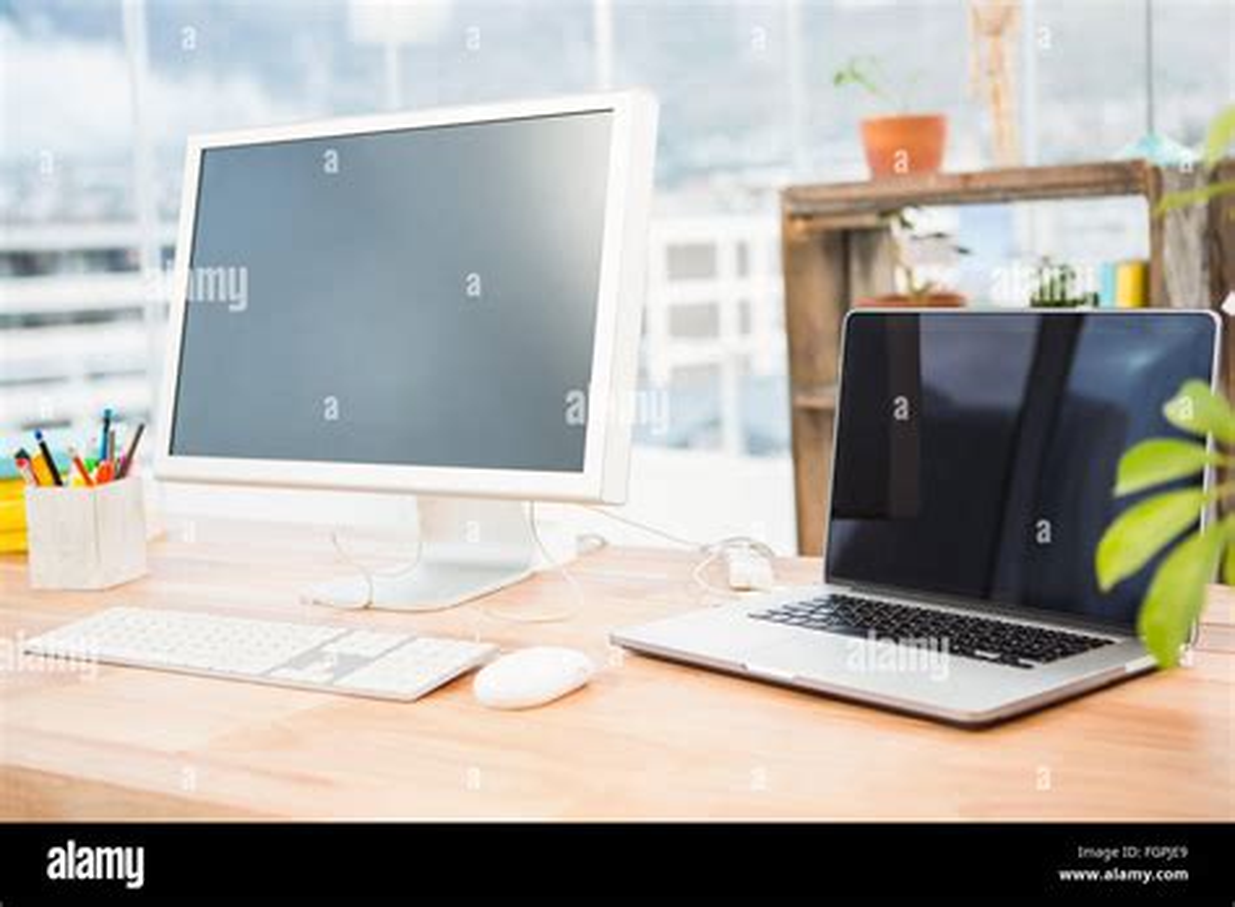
How far away from the viewer does the laptop keyboard at column 934, row 629 sit in metres? Just the number.
Answer: 1.85
How far does the camera sit from the computer monitor at column 418, row 321 in metres? Just the number.
Answer: 2.09
What's the as-the-crow-flies distance from the laptop at column 967, row 514 to the laptop keyboard at column 934, row 629 in metres? Just the number.
Answer: 0.12
Of the laptop at column 967, row 514 and the monitor stand at column 446, row 559, which lies nearer to the camera?
Answer: laptop
What's the distance from my viewpoint to the white keyboard at column 269, row 650 in metres? Just the number.
Answer: 1.95
